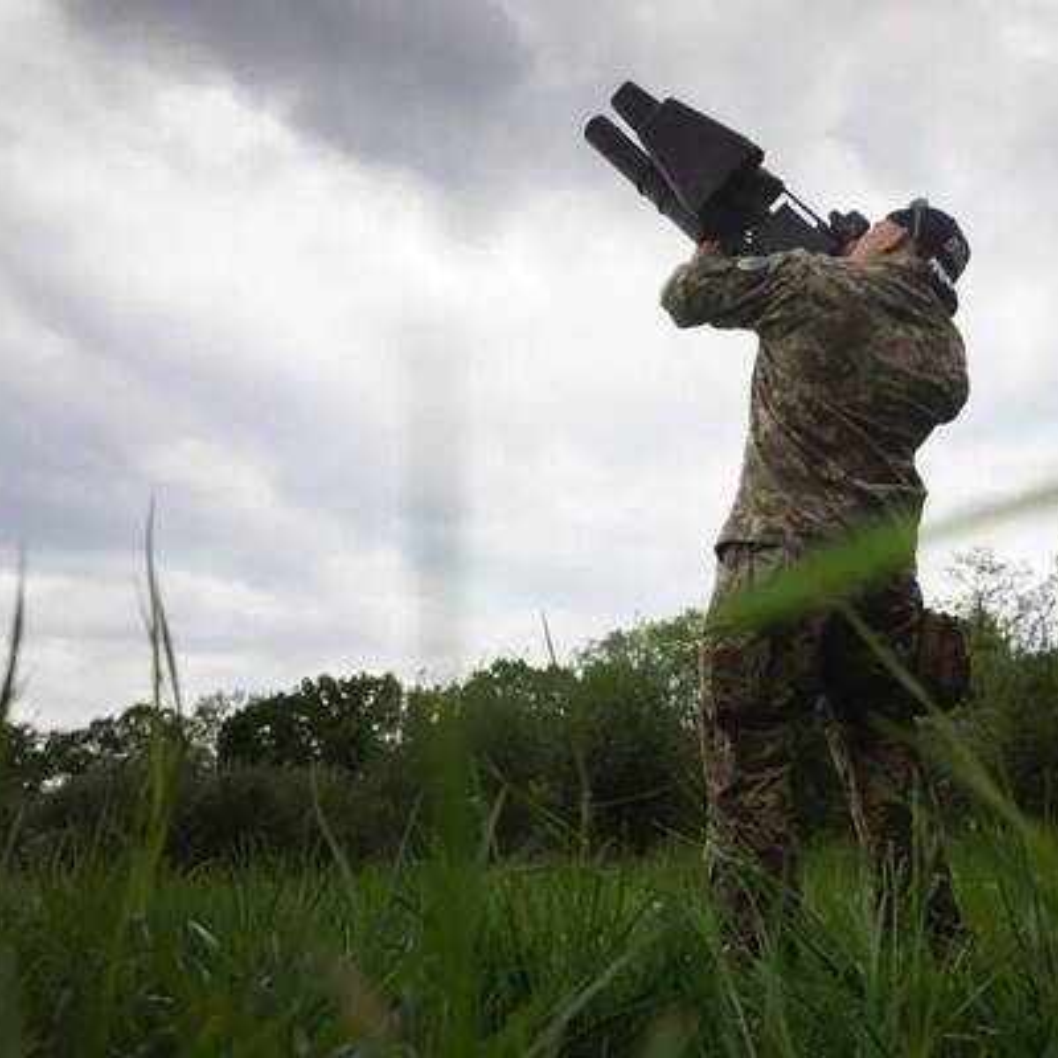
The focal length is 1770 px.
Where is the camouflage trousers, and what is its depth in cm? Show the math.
Location: (858, 744)
Edges: (768, 548), (884, 924)
Apparent size = sqrt((884 - 768)^2 + (924 - 548)^2) = 393 px
Physical size ≈ 83.2 cm
Depth = focal length * physical size / apparent size = 1770 * 83.2 / 393 = 374.7 cm
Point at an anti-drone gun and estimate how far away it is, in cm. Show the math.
Location: (712, 178)
Edges: (599, 115), (837, 252)
Apparent size = sqrt((837 - 599)^2 + (252 - 115)^2) = 275 px
Physical size ≈ 70.4 cm
Depth = focal length * physical size / apparent size = 1770 * 70.4 / 275 = 453.1 cm
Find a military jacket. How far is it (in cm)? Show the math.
Location: (829, 384)
Edges: (800, 252), (858, 525)
Apparent size = sqrt((858 - 800)^2 + (525 - 252)^2) = 279 px
Physical size ≈ 62.1 cm
Depth = focal length * physical size / apparent size = 1770 * 62.1 / 279 = 394.0 cm
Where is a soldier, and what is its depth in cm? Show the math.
Location: (800, 501)
Edges: (752, 945), (847, 247)
Apparent size = sqrt((847 - 752)^2 + (945 - 247)^2) = 704 px
Physical size ≈ 156.1 cm
Depth = focal length * physical size / apparent size = 1770 * 156.1 / 704 = 392.5 cm
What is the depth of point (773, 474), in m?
3.941
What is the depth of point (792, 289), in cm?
392.9
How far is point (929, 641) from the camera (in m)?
3.865
